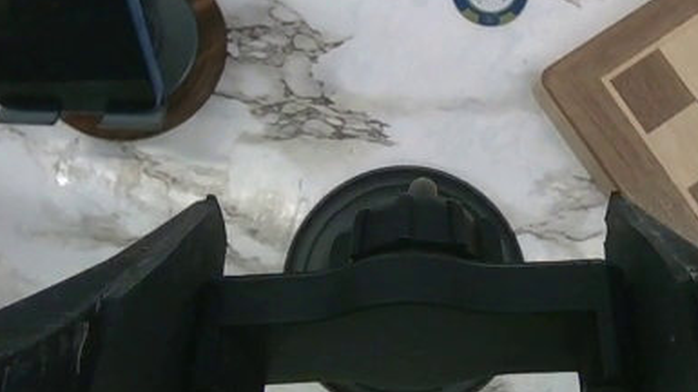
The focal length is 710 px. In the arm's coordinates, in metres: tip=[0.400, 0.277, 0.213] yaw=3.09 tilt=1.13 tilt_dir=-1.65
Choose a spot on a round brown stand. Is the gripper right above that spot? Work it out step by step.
Round brown stand: at (191, 78)
Where the gripper would land: (418, 221)
Gap right in the image ≈ -0.104 m
Gap up in the image ≈ 0.091 m
Image right, in the arm's axes = (cos(yaw), sin(yaw)) = (cos(3.09), sin(3.09)) = (-0.999, 0.052)
Image up, in the arm's axes = (-sin(yaw), cos(yaw)) = (-0.052, -0.999)
Move = gap right × image right + gap up × image up = -0.104 × (-0.999, 0.052) + 0.091 × (-0.052, -0.999) = (0.099, -0.096) m
New position = tip + move = (0.400, 0.277) + (0.099, -0.096) = (0.499, 0.181) m
Distance to move = √(0.099² + (-0.096)²) = 0.138 m
Lined up (within 0.02 m)? 0.138 ≥ 0.02, so no
